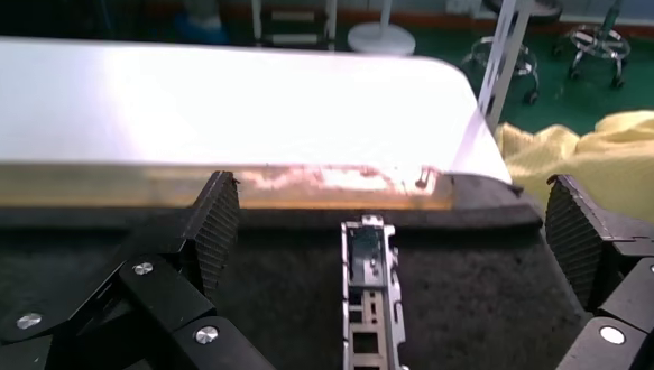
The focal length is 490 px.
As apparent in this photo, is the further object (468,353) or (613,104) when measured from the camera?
(613,104)

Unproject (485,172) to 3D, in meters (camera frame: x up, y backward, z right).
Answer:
(0.012, -0.444, 0.147)

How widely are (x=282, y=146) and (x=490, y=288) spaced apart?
0.226 metres

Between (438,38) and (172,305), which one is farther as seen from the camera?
(438,38)

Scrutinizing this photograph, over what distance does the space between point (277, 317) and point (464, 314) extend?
0.116 m

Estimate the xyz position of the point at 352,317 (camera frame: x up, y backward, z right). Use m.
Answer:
(-0.079, -0.295, 0.016)

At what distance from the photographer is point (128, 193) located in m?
0.361

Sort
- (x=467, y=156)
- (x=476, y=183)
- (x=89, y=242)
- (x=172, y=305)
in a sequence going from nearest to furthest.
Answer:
(x=172, y=305)
(x=89, y=242)
(x=476, y=183)
(x=467, y=156)

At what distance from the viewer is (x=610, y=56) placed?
2229mm

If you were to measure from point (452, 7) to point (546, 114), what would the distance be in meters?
0.801

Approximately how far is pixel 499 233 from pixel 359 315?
0.130m

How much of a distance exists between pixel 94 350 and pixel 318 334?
0.206 meters

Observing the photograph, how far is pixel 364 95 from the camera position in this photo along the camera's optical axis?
0.528 meters

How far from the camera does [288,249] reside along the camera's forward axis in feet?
1.101

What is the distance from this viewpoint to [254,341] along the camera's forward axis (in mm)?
287

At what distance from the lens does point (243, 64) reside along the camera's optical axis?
0.559m

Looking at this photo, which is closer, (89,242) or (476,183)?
(89,242)

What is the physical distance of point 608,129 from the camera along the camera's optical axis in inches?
22.47

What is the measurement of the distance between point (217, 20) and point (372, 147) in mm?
1995

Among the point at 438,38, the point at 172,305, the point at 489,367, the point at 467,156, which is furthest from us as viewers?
the point at 438,38

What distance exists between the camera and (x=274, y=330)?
29.3cm

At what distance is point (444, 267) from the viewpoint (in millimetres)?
331

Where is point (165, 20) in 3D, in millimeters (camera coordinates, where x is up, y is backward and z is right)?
(795, -2385, -775)
